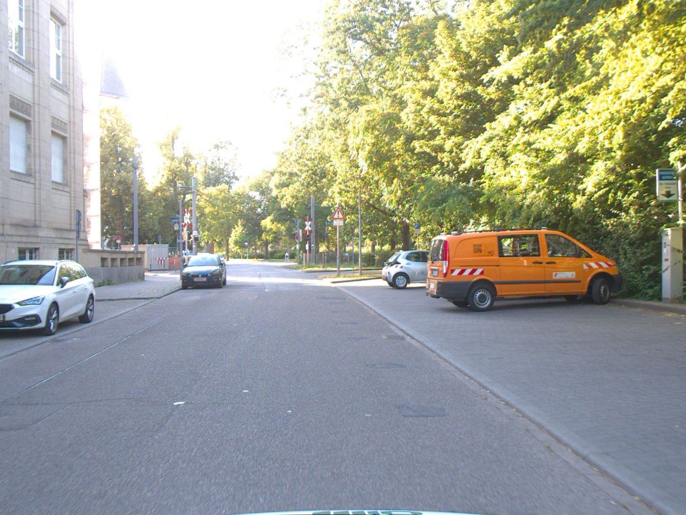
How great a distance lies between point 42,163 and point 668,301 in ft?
66.2

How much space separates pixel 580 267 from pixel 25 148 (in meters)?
18.4

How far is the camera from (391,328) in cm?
1495

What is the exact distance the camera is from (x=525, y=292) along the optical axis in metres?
17.7

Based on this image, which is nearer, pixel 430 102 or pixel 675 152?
pixel 675 152

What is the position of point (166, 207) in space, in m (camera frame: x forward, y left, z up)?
(77.21, 19.74, 5.32)

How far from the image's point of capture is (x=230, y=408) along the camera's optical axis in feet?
22.8

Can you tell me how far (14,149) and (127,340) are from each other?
42.0 feet

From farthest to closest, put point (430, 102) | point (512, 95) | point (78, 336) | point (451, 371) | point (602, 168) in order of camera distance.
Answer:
point (430, 102), point (512, 95), point (602, 168), point (78, 336), point (451, 371)

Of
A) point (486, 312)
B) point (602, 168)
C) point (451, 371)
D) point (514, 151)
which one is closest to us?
point (451, 371)

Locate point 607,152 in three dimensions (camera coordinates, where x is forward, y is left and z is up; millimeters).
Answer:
(19269, -7326, 2761)

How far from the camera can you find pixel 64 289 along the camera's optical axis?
14466 mm

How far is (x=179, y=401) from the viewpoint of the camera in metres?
7.36

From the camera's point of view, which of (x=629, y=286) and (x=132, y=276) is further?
(x=132, y=276)

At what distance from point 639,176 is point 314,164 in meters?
27.1

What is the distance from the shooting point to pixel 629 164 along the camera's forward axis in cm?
1906

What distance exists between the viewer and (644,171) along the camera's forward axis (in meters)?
19.1

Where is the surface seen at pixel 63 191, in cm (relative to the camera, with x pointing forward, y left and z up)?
(2657, 1079, 243)

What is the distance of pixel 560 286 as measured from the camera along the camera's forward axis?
58.7ft

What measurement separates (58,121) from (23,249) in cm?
566

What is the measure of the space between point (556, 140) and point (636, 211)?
3.31 m

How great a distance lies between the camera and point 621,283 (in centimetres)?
1809

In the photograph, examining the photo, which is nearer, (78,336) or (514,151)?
(78,336)
